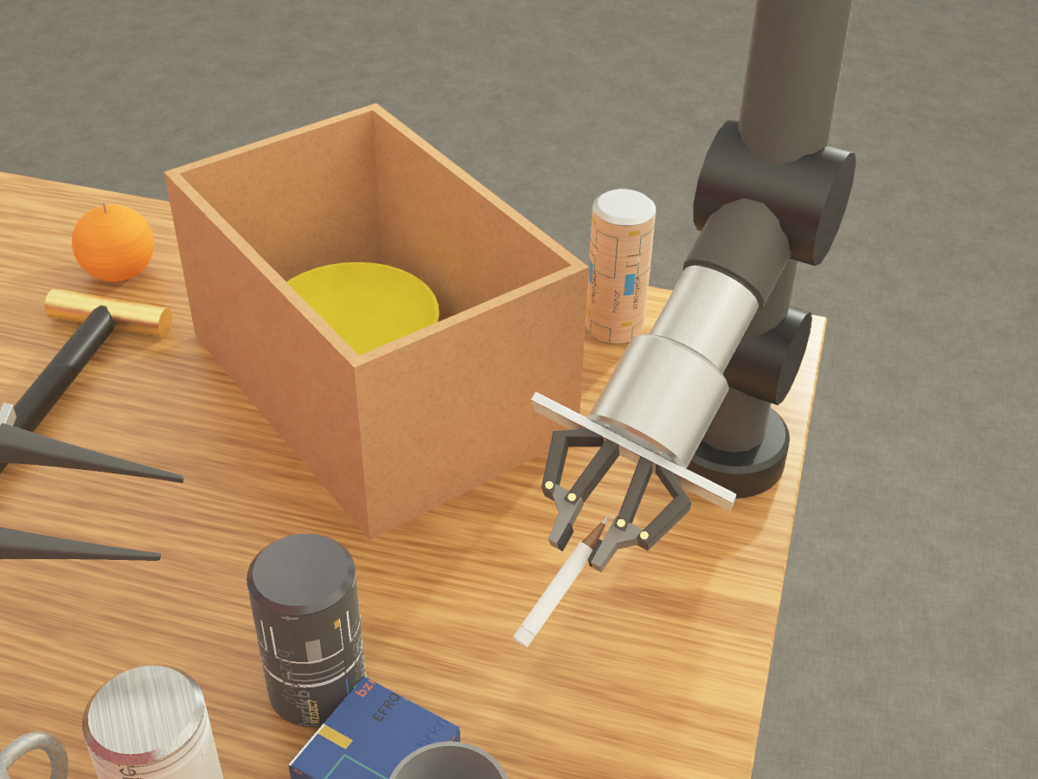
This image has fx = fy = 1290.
distance camera the can located at (619, 265)
[millimetres] A rough figure will do.

About 1092 millimetres

please estimate depth for the hammer located at (83, 345)
[millimetres] A rough figure will do.

About 1106 millimetres

How far from the camera would you say the pen located at (558, 588) is (millimetres)? A rough figure will do.

About 741 millimetres

